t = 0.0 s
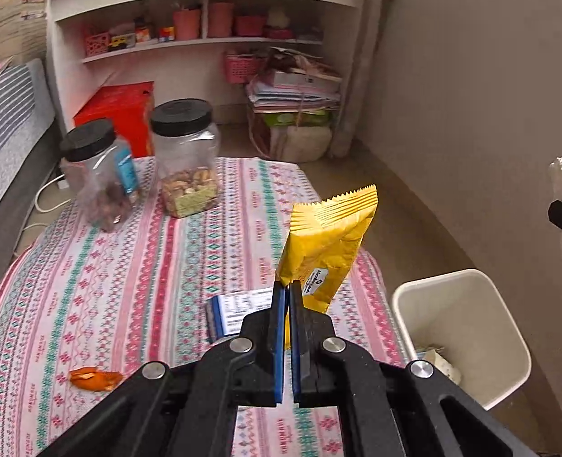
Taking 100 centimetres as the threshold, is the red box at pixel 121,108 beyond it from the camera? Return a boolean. false
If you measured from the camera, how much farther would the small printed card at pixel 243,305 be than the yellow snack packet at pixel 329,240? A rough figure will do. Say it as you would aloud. nineteen centimetres
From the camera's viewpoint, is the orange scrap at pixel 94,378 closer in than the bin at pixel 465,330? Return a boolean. true
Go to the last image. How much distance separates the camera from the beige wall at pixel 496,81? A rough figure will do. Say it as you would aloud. forty-seven centimetres
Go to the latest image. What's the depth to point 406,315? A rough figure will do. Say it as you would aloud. forty-three centimetres
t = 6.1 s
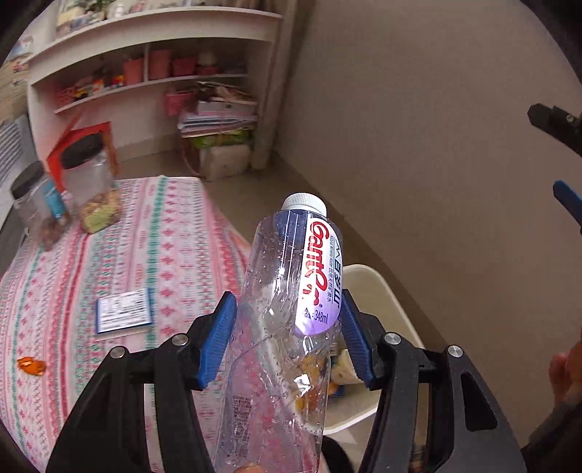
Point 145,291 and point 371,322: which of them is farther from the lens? point 145,291
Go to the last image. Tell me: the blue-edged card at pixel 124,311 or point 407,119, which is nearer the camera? the blue-edged card at pixel 124,311
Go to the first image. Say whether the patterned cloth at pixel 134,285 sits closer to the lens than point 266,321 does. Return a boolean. false
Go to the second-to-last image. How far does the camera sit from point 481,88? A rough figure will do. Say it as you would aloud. fifty-two centimetres
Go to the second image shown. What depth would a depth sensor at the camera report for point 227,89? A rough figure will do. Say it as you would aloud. seventy-four centimetres
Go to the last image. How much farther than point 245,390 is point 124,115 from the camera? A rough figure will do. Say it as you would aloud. seventy-three centimetres
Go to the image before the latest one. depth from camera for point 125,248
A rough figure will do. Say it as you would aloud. thirty-eight centimetres
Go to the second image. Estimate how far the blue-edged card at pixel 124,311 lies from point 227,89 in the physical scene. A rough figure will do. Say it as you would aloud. eighty-seven centimetres
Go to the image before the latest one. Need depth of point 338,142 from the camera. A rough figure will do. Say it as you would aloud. one hundred three centimetres
